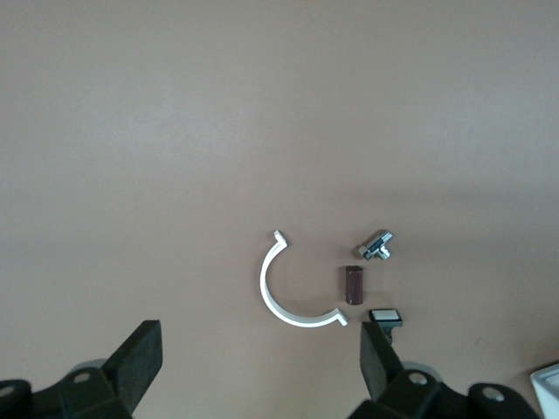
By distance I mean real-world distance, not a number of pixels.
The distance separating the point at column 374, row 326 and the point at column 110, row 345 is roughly 0.618 meters.
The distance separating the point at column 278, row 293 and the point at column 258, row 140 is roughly 0.266 meters.
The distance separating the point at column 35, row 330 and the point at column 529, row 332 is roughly 0.895 meters.
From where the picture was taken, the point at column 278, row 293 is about 0.596 meters away.
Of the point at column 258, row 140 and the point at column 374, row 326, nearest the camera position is the point at column 374, row 326.
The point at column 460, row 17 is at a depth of 0.516 meters.
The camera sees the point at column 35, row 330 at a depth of 0.617 meters.
